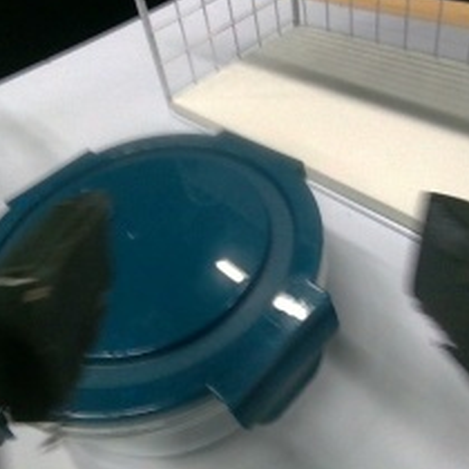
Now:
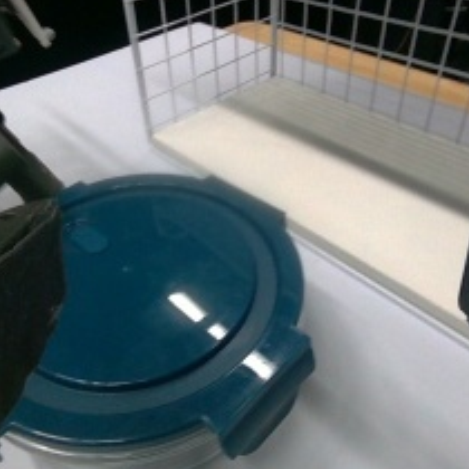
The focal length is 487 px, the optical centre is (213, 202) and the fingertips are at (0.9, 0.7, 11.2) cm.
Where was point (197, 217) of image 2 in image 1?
[210, 175]
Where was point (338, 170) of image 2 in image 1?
[369, 116]
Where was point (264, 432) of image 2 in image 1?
[287, 395]
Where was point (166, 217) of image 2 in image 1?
[175, 177]
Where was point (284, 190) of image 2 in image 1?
[311, 142]
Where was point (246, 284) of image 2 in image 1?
[260, 239]
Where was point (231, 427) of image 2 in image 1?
[241, 397]
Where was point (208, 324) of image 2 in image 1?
[220, 284]
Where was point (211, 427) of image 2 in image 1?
[219, 398]
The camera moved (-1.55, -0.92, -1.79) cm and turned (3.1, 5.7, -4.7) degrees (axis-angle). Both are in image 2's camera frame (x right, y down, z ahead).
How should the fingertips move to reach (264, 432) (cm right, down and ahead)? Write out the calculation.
Same point in image 1: (287, 395)
Lens distortion: small
Corrected for the turn = (287, 395) rotated by (-3.1, -5.7, 4.7) degrees = (222, 428)
Shift in x = 222 − 264 = -42 px
Pixels from centre = 222 − 213 = 9 px
Depth = (focal length × move right − pixels from centre × move ahead) ÷ shift = (487 × (-1.55) − 9 × (-1.79)) ÷ (-42) = (-754.85 − (-16.11)) ÷ (-42) = -738.74 ÷ (-42) = 17.6 cm
Right of the camera = (x − centre x) × depth ÷ focal length = (264 − 213) × 17.6 ÷ 487 = 1.8 cm
Down from the camera = (y − centre y) × depth ÷ focal length = (432 − 202) × 17.6 ÷ 487 = 8.3 cm
Offset = (right, down, depth) − fingertips = (1.8, 8.3, 17.6) − (0.9, 0.7, 11.2) = (0.9, 7.6, 6.4) cm
Between the fingers? no
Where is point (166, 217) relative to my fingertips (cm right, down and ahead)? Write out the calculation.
Same point in image 1: (175, 177)
Lens distortion: small
Corrected for the turn = (175, 177) rotated by (-3.1, -5.7, 4.7) degrees = (127, 198)
Shift in x = 127 − 166 = -39 px
Pixels from centre = 127 − 213 = -86 px
Depth = (focal length × move right − pixels from centre × move ahead) ÷ shift = (487 × (-1.55) − (-86) × (-1.79)) ÷ (-39) = (-754.85 − 153.94) ÷ (-39) = -908.79 ÷ (-39) = 23.3 cm
Right of the camera = (x − centre x) × depth ÷ focal length = (166 − 213) × 23.3 ÷ 487 = -2.2 cm
Down from the camera = (y − centre y) × depth ÷ focal length = (217 − 202) × 23.3 ÷ 487 = 0.7 cm
Offset = (right, down, depth) − fingertips = (-2.2, 0.7, 23.3) − (0.9, 0.7, 11.2) = (-3.1, 0.0, 12.1) cm
Between the fingers? no
